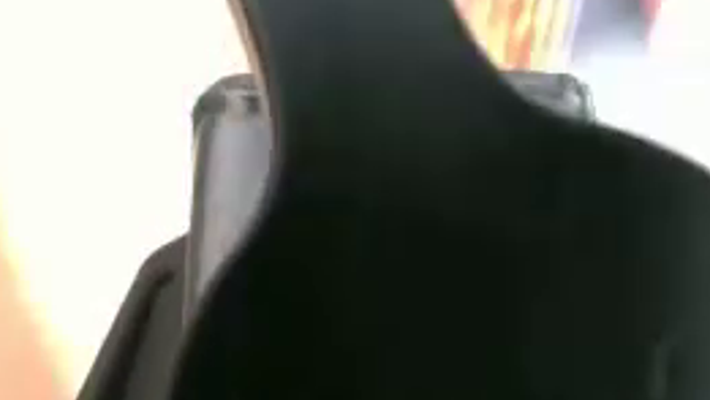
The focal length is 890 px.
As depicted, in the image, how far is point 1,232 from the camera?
26.38 inches

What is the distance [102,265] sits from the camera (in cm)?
68.0

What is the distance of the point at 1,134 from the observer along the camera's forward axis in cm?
69.0

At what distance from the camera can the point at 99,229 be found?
0.68 m

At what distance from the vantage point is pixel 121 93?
0.66 metres

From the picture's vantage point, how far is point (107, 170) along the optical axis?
0.67 metres

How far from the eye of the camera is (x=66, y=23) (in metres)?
0.66
